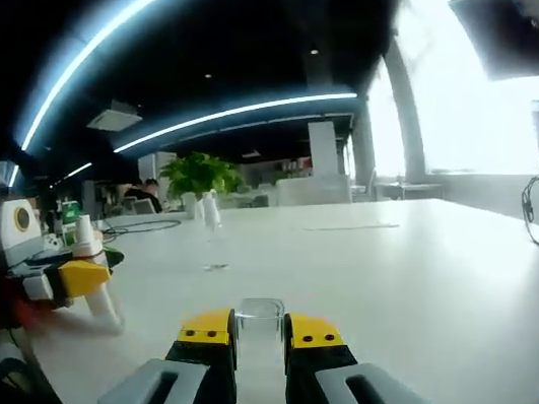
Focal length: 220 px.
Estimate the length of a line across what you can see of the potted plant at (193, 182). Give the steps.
True span ≈ 27.7 cm
Edges: (173, 197), (223, 160)
Span in the image = √((223 - 173)² + (197 - 160)²) = 62 px
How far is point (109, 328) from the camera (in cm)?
13.9
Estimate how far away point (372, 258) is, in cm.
31.5
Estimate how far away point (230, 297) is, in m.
0.236
